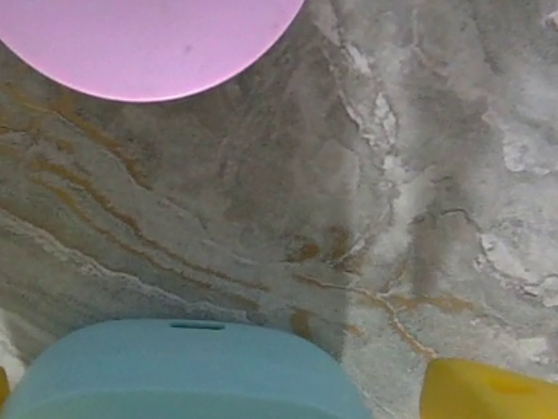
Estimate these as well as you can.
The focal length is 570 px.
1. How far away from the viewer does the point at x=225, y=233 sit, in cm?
Somewhere near 9.2 cm.
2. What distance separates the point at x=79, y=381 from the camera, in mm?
73 mm from the camera.
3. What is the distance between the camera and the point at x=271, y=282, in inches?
The camera is 3.8 in from the point at x=271, y=282.
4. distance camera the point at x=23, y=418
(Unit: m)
Roughly 0.071 m.
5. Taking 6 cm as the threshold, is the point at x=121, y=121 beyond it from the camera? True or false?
True.
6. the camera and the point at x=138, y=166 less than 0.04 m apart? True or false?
False.
